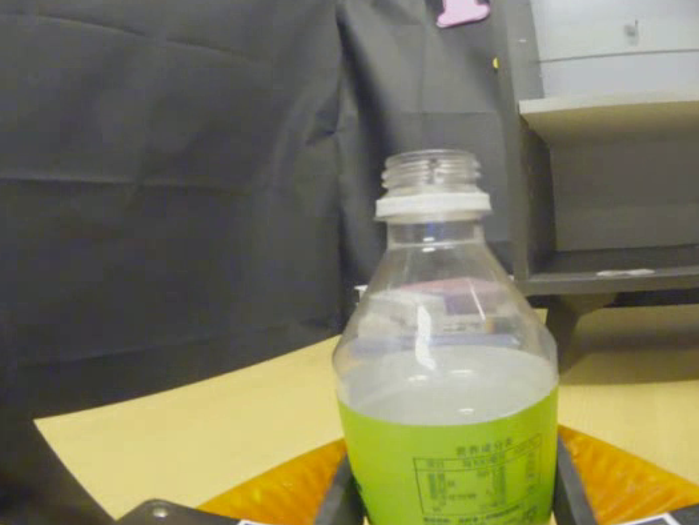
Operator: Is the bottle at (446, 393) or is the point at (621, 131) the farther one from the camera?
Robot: The more distant is the point at (621, 131).
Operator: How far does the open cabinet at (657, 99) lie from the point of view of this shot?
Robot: 0.290 m from the camera.
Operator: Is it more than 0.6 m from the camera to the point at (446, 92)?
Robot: Yes
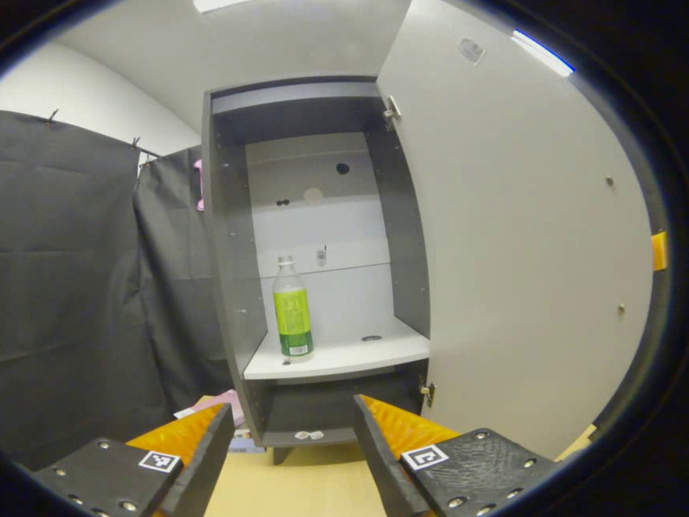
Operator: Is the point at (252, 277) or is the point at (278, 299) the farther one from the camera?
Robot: The more distant is the point at (252, 277).
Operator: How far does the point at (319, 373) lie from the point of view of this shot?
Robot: 0.389 m from the camera.
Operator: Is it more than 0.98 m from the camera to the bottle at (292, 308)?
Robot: No
